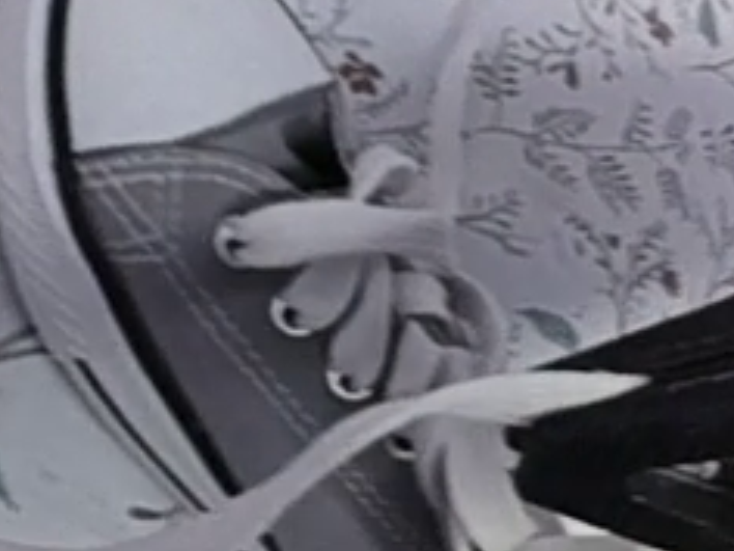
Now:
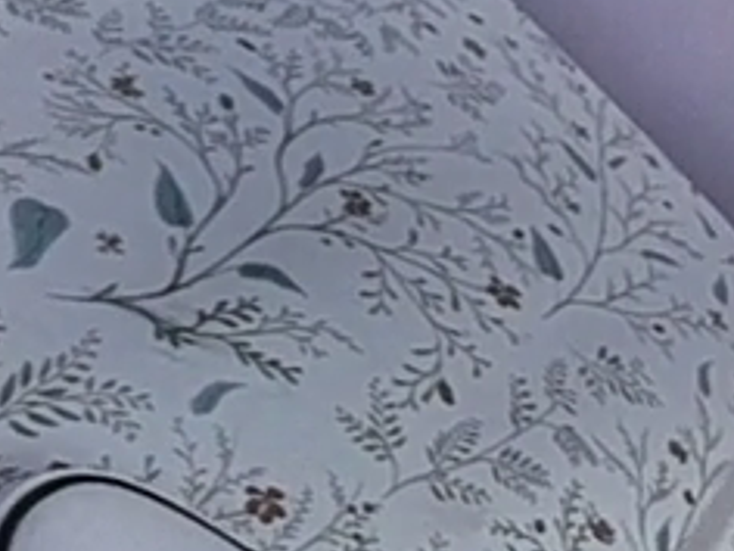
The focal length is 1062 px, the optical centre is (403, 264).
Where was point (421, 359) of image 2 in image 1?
[560, 35]
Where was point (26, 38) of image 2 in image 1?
out of view
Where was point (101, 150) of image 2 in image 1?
out of view
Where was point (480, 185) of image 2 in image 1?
out of view
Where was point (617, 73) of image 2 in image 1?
out of view
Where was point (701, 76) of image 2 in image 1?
out of view
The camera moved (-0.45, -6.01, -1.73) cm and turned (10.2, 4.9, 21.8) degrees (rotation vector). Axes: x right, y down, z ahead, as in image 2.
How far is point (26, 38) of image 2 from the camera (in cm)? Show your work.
Match in image 1: out of view, so can't triangulate
Estimated depth ≈ 38.6 cm
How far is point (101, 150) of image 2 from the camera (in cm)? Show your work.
Match in image 1: out of view, so can't triangulate
Estimated depth ≈ 36.9 cm
